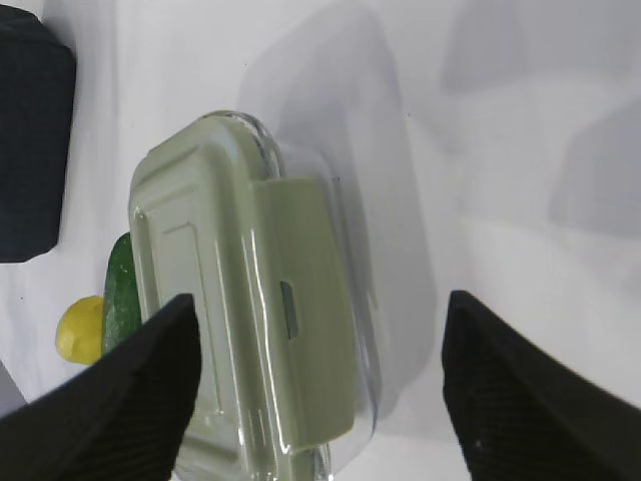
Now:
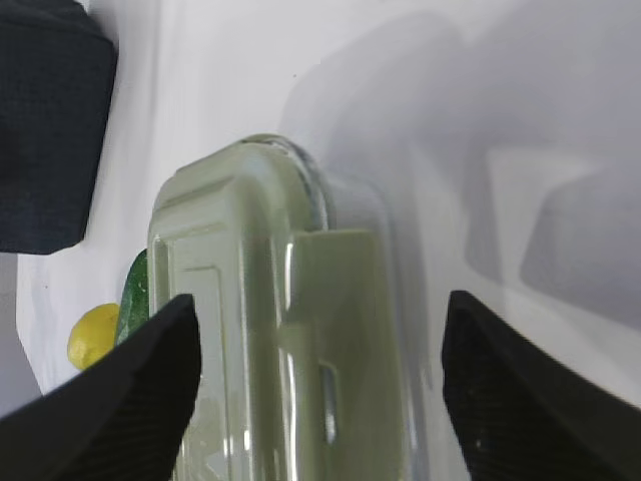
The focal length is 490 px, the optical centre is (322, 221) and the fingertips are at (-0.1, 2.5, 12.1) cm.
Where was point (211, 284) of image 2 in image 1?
[189, 239]
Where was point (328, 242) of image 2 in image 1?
[281, 187]
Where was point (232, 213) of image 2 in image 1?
[201, 176]
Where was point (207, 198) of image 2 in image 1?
[179, 167]
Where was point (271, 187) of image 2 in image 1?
[232, 151]
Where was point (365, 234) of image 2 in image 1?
[313, 181]
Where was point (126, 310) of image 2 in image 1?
[111, 290]
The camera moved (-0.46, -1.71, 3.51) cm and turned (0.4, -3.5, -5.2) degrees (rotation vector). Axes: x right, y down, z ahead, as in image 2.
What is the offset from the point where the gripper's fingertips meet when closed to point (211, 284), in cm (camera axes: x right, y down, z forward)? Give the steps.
In image 1: (189, 239)
Lens distortion: small
Corrected for the turn = (189, 239) rotated by (-0.4, 3.5, 5.2) degrees = (219, 232)
Disparity in y = 232 − 284 = -52 px
Pixels from centre = 232 − 221 = 11 px
Depth = (focal length × move down − pixels from centre × move ahead) ÷ disparity = (490 × (-1.71) − 11 × 3.51) ÷ (-52) = (-837.9 − 38.61) ÷ (-52) = -876.51 ÷ (-52) = 16.9 cm
Right of the camera = (x − centre x) × depth ÷ focal length = (211 − 322) × 16.9 ÷ 490 = -3.8 cm
Down from the camera = (y − centre y) × depth ÷ focal length = (284 − 221) × 16.9 ÷ 490 = 2.2 cm
From the fingertips = (right, down, depth) − fingertips = (-3.8, 2.2, 16.9) − (-0.1, 2.5, 12.1) = (-3.7, -0.3, 4.8) cm
Is that point where the fingertips would close? no
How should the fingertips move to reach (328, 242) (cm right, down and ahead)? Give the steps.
In image 1: (281, 187)
Lens distortion: small
Corrected for the turn = (281, 187) rotated by (-0.4, 3.5, 5.2) degrees = (314, 188)
Disparity in y = 188 − 242 = -54 px
Pixels from centre = 188 − 221 = -33 px
Depth = (focal length × move down − pixels from centre × move ahead) ÷ disparity = (490 × (-1.71) − (-33) × 3.51) ÷ (-54) = (-837.9 − (-115.83)) ÷ (-54) = -722.07 ÷ (-54) = 13.4 cm
Right of the camera = (x − centre x) × depth ÷ focal length = (328 − 322) × 13.4 ÷ 490 = 0.2 cm
Down from the camera = (y − centre y) × depth ÷ focal length = (242 − 221) × 13.4 ÷ 490 = 0.6 cm
From the fingertips = (right, down, depth) − fingertips = (0.2, 0.6, 13.4) − (-0.1, 2.5, 12.1) = (0.3, -1.9, 1.3) cm
Is that point where the fingertips would close? no
